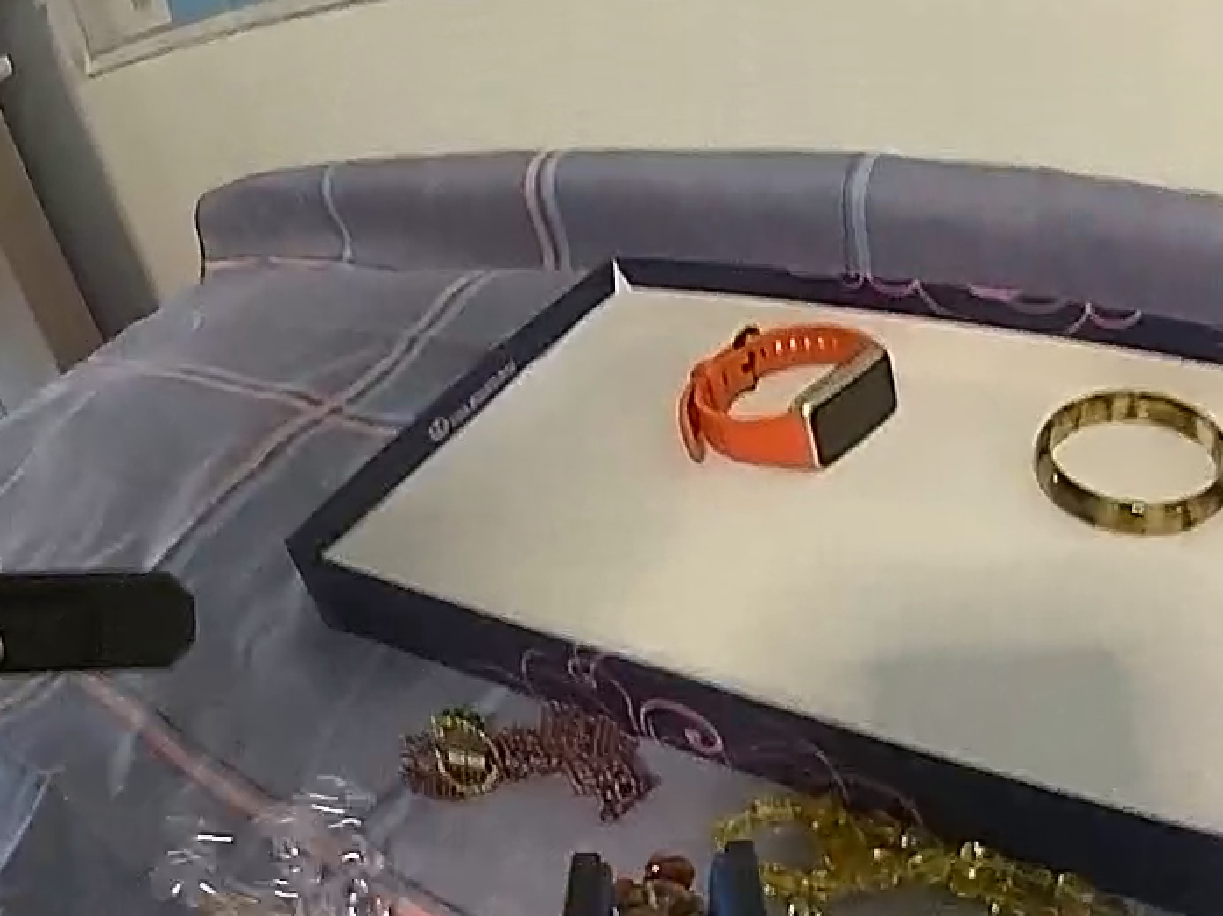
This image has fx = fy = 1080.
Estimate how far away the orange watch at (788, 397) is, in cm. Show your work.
Physical span ≈ 6.9 cm
Edges: (680, 397), (896, 397)
Span in pixels = 896 - 680 = 216 px
Depth = focal length · physical span / span in pixels = 1080 · 6.9 / 216 = 34.5 cm
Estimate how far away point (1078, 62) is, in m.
0.341
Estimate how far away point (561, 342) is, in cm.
39.8
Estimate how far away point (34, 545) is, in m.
0.415
